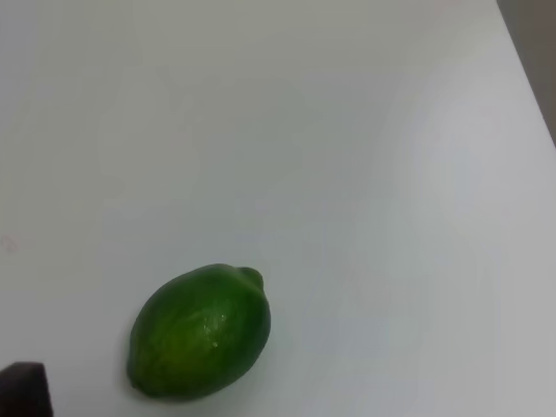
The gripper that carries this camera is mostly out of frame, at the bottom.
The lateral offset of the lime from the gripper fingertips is 5.2 centimetres to the left.
